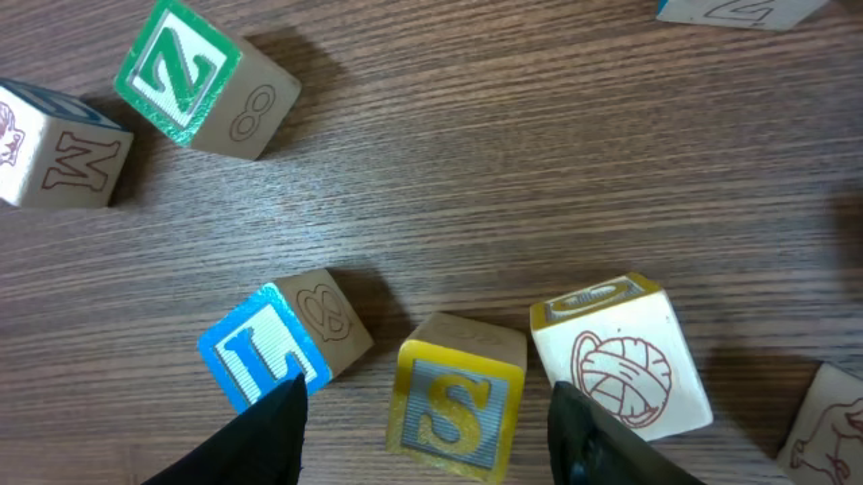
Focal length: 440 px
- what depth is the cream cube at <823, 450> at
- about 10.2 cm
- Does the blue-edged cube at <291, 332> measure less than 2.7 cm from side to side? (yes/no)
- no
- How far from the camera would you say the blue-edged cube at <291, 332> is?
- about 10.9 cm
